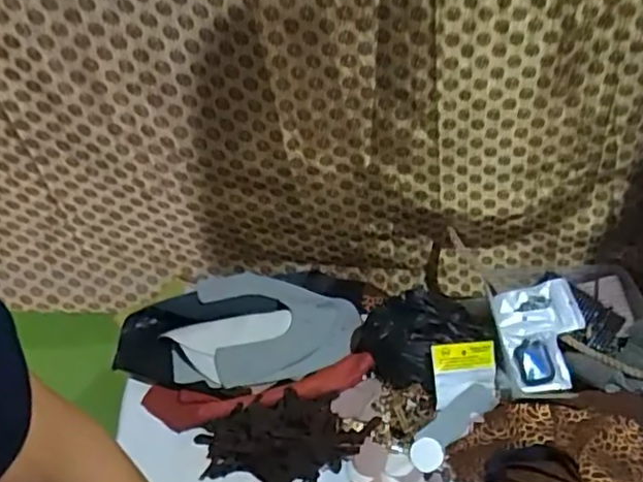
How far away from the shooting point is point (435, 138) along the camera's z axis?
71.2cm

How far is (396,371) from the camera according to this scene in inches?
28.21

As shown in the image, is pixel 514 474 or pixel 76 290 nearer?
pixel 514 474

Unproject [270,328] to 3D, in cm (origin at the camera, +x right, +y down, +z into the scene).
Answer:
(-6.2, 10.9, 77.6)

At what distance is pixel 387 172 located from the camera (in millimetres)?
748

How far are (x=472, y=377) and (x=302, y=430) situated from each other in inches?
7.84

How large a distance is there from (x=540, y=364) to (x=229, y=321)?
0.382m

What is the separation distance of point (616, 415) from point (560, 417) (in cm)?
5.7

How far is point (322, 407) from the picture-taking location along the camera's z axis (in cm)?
69.9

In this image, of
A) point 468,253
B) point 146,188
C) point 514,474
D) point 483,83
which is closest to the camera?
point 514,474

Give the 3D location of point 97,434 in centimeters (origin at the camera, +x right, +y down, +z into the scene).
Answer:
(-12.8, 11.1, 36.3)

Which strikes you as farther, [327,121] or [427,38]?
[327,121]

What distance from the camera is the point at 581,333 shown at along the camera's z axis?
0.729 m

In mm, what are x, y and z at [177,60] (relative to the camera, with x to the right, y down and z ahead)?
(-149, -188, 658)

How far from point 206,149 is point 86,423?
1.379ft

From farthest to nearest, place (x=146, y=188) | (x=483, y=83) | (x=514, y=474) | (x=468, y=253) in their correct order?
(x=468, y=253) → (x=146, y=188) → (x=483, y=83) → (x=514, y=474)

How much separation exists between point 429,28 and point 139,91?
315mm

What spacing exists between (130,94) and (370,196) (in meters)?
0.300

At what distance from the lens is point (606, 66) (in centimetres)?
64.8

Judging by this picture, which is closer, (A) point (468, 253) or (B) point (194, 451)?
(B) point (194, 451)

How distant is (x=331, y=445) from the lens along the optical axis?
2.216 feet

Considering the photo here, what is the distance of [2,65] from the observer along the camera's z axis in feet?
2.202

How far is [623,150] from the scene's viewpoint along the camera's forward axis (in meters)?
0.720
